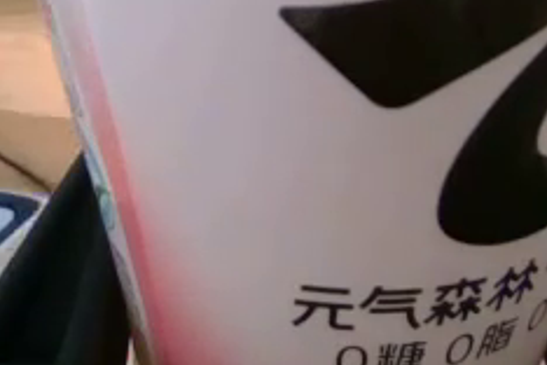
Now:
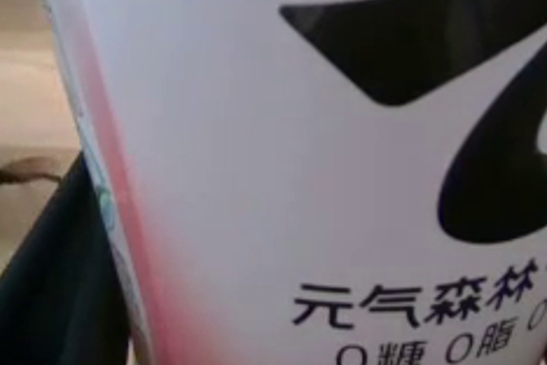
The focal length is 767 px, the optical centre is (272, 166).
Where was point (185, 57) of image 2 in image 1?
moved
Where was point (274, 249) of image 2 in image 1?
moved
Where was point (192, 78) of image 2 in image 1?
moved
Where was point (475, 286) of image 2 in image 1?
on the gripper
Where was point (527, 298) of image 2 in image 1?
on the gripper
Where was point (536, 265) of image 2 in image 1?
on the gripper
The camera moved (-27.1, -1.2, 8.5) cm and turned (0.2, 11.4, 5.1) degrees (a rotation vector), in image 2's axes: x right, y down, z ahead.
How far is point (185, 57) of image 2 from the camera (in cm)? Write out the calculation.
In image 1: it moved, so can't triangulate
Depth by eye ≈ 5.8 cm
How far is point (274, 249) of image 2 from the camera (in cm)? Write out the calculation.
In image 1: it moved, so can't triangulate
Depth by eye ≈ 6.8 cm
